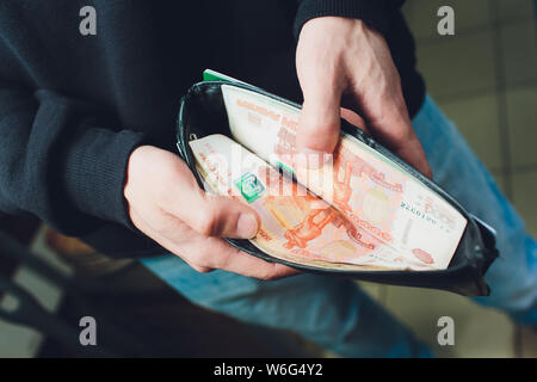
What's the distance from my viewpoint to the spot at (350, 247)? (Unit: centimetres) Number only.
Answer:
34.9
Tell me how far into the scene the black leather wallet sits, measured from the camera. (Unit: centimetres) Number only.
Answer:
31.1
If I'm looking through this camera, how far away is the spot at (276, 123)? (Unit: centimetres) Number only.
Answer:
35.5
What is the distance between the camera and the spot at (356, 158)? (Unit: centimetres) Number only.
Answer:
34.3
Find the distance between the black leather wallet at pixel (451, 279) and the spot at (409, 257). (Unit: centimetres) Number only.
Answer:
3.3
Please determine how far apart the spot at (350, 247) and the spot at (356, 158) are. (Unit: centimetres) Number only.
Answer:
5.1
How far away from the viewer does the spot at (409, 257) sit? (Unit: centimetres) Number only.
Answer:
33.9
